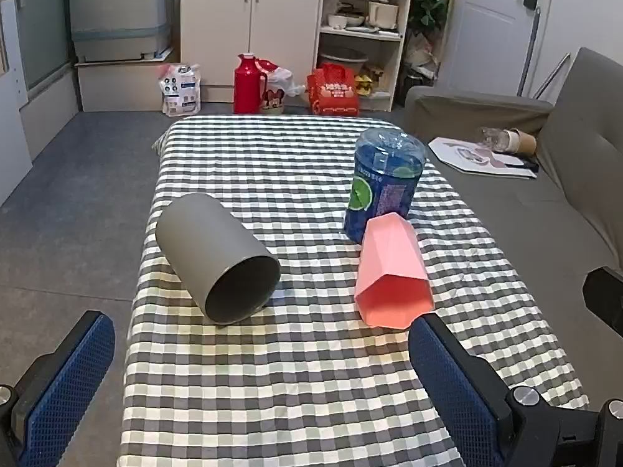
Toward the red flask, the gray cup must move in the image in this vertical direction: up.
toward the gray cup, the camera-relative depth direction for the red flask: closer
